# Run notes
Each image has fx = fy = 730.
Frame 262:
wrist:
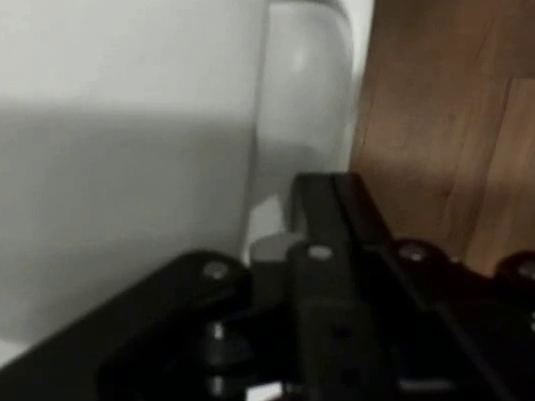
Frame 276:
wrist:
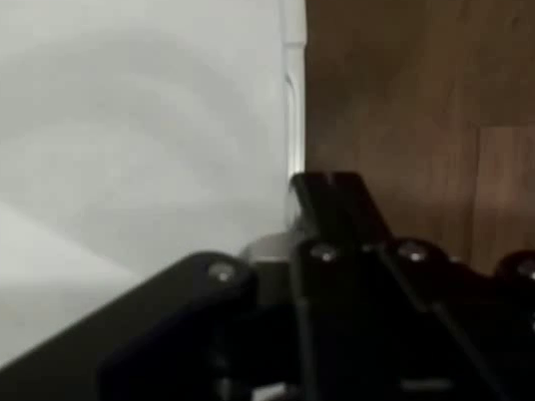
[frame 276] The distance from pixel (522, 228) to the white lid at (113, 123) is 102.1 cm.
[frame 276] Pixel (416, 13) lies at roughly 99.9 cm from the camera.
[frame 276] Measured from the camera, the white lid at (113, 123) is 23.8 cm away.
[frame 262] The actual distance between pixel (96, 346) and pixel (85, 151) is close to 4.8 cm.
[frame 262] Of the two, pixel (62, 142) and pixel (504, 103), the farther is pixel (504, 103).
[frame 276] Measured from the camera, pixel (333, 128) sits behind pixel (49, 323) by 73.6 cm.
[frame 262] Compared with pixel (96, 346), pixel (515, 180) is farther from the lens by 93.4 cm.
